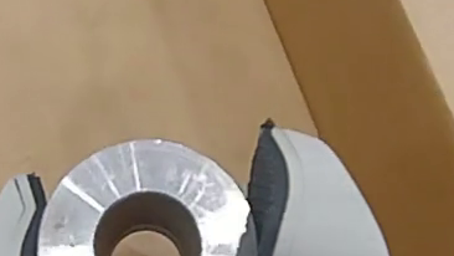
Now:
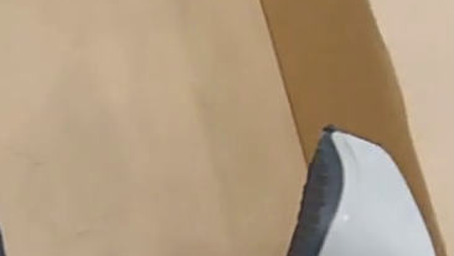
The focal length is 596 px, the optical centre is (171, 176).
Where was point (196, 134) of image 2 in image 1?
[153, 36]
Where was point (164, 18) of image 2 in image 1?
out of view
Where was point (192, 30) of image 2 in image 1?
out of view
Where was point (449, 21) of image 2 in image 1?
out of view
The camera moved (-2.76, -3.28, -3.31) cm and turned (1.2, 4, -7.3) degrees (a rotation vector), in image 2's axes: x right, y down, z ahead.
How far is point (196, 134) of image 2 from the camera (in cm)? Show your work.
In image 1: (153, 36)
Lens distortion: small
With the camera's turn undone = (153, 36) rotated by (-1.2, -4, 7.3) degrees = (129, 45)
Disparity in y = 45 - 134 = -89 px
Pixels from centre = 45 - 176 = -131 px
Depth = (focal length · move down - pixels from centre · move ahead) / disparity = (596 · (-3.28) - (-131) · (-3.31)) / (-89) = (-1954.88 - 433.61) / (-89) = -2388.49 / (-89) = 26.8 cm
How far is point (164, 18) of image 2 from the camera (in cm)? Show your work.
In image 1: out of view, so can't triangulate
Estimated depth ≈ 27.6 cm
